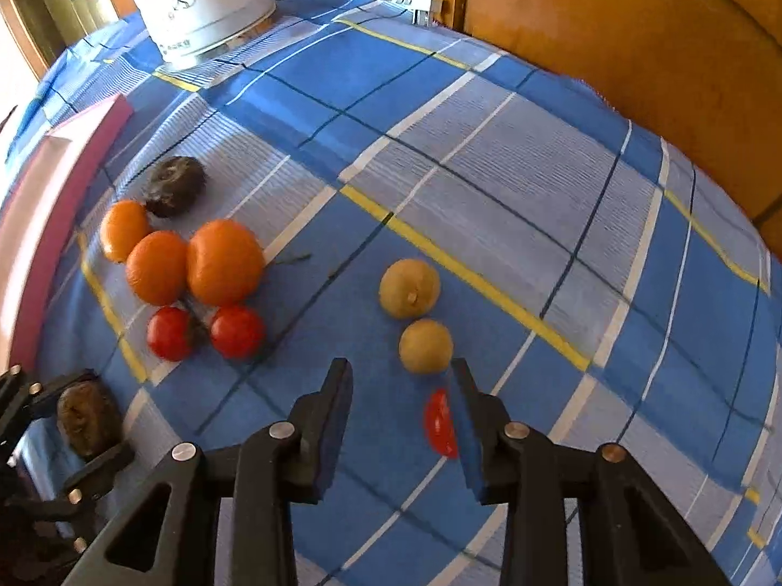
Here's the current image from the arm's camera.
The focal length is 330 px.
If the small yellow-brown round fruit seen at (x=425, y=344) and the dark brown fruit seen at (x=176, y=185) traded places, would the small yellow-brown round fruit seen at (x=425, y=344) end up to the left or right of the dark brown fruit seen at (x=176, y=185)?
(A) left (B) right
A
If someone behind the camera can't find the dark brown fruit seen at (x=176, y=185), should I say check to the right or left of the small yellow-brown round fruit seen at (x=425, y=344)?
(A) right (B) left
B
